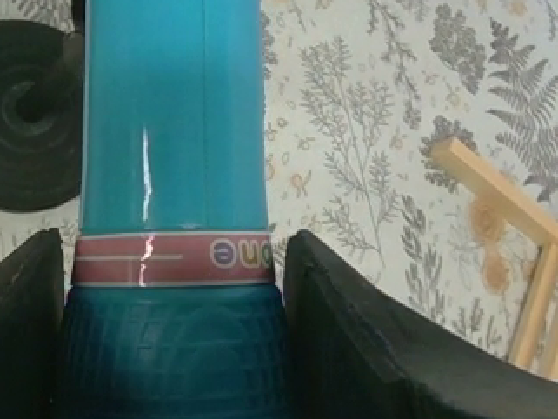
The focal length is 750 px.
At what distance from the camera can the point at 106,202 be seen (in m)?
0.125

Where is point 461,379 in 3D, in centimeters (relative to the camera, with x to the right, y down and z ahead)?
(1.8, 1.7, 7.9)

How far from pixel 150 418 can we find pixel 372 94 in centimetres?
47.5

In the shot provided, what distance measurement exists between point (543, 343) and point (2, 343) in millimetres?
566

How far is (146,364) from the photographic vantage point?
0.116m

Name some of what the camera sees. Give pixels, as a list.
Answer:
- pinkish-red band [172, 256]

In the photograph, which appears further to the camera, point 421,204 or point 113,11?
point 421,204

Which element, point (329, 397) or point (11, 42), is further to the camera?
point (11, 42)

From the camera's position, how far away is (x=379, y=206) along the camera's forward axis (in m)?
0.556

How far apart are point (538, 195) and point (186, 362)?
1.892 ft

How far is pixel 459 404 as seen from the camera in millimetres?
66

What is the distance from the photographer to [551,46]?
68.1 centimetres

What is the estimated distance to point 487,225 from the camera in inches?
24.10

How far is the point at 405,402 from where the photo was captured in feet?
0.236

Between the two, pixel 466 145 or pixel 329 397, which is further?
pixel 466 145

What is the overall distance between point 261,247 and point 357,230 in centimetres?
41.5

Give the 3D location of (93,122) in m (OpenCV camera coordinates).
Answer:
(-0.033, -0.015, 0.131)

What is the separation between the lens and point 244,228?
12.8 cm
